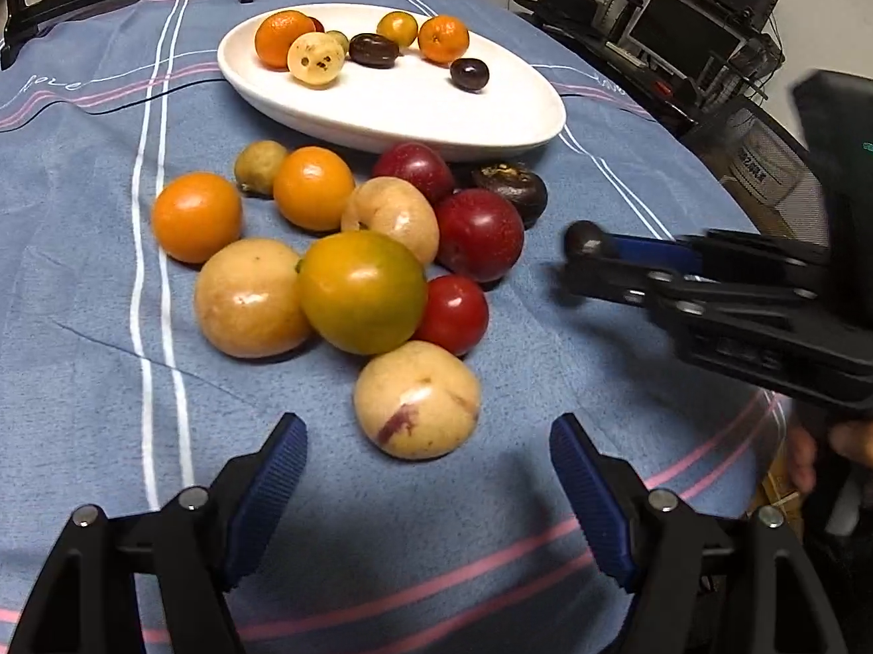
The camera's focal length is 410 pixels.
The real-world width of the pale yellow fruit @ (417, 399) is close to 1.5 in.
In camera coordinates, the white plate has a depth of 9.5 in.
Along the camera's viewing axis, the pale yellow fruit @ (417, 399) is 4.5 in out.
